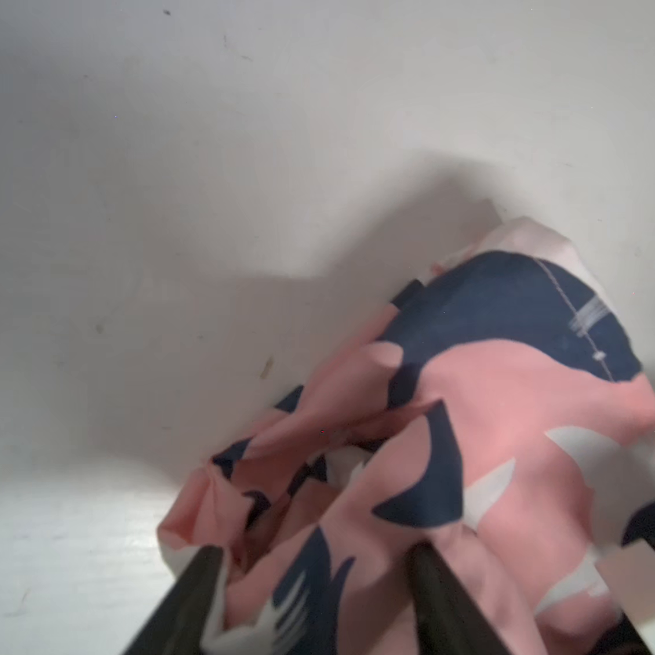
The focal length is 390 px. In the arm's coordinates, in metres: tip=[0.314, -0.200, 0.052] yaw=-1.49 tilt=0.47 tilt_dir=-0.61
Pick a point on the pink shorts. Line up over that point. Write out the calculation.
Pink shorts: at (525, 433)
Where the gripper would land: (324, 561)
Offset right in the image ≈ 0.077 m
Offset up in the image ≈ 0.017 m
Image right, in the arm's axes = (cos(yaw), sin(yaw)) = (cos(-1.49), sin(-1.49)) = (0.081, -0.997)
Image up, in the arm's axes = (-sin(yaw), cos(yaw)) = (0.997, 0.081)
Move = offset right × image right + offset up × image up = 0.077 × (0.081, -0.997) + 0.017 × (0.997, 0.081) = (0.023, -0.075) m
Target = tip + move = (0.314, -0.200) + (0.023, -0.075) = (0.337, -0.275) m
Distance to move = √(0.023² + (-0.075)²) = 0.078 m
Already lined up (within 0.02 m)? 0.078 ≥ 0.02, so no
